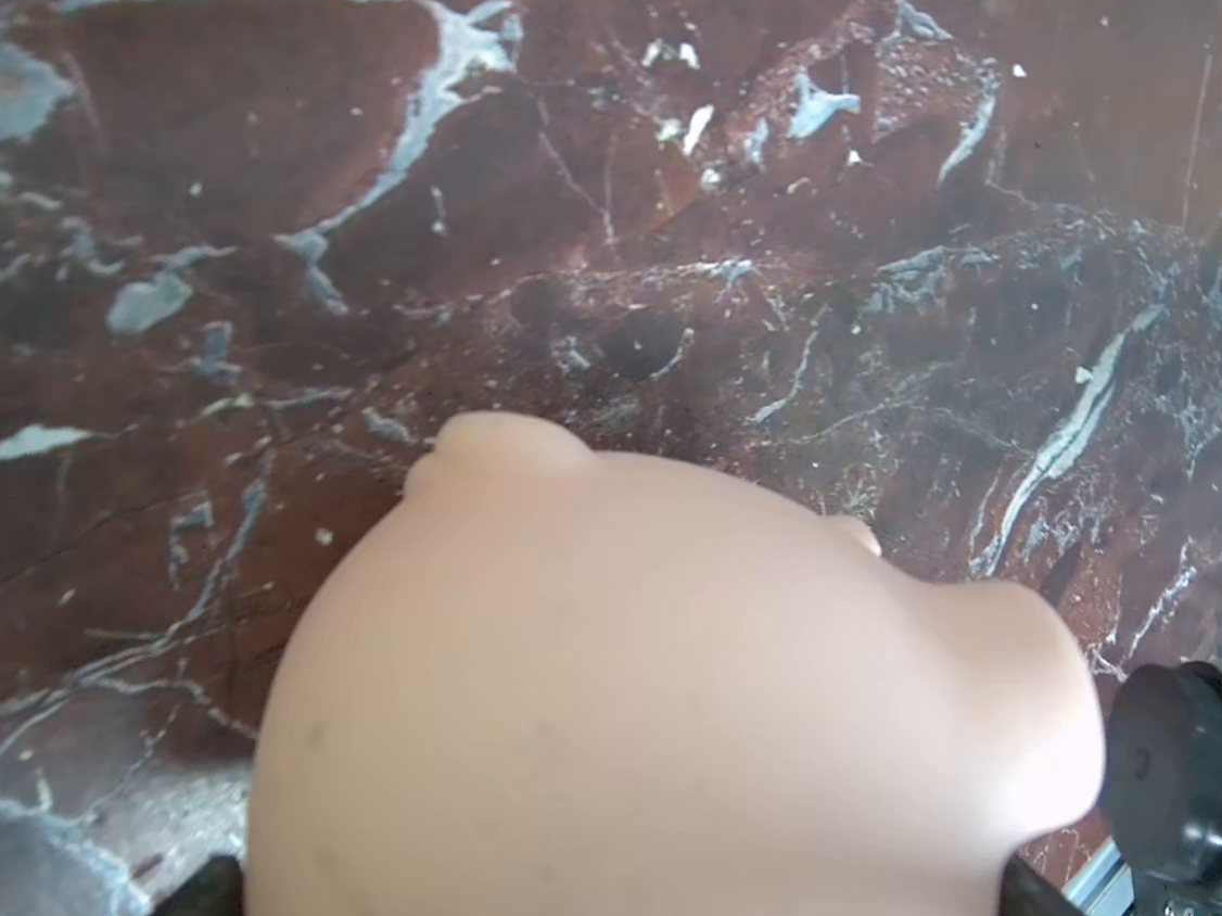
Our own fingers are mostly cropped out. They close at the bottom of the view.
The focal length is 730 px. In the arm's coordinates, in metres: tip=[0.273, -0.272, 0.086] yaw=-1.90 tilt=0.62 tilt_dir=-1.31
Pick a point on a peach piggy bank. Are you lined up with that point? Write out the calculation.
Peach piggy bank: pixel (661, 770)
Where the gripper would land if lowered straight down: (605, 879)
Error right in the picture ≈ -0.004 m
Error up in the picture ≈ 0.025 m
Picture right, in the arm's axes = (cos(yaw), sin(yaw)) = (cos(-1.90), sin(-1.90)) = (-0.323, -0.946)
Picture up, in the arm's axes = (-sin(yaw), cos(yaw)) = (0.946, -0.323)
Move = error right · picture right + error up · picture up = -0.004 · (-0.323, -0.946) + 0.025 · (0.946, -0.323) = (0.025, -0.004) m
Target = tip + move = (0.273, -0.272) + (0.025, -0.004) = (0.298, -0.276) m
Length of the move = √(0.025² + (-0.004)²) = 0.025 m
Lined up (within 0.02 m)? 0.025 ≥ 0.02, so no
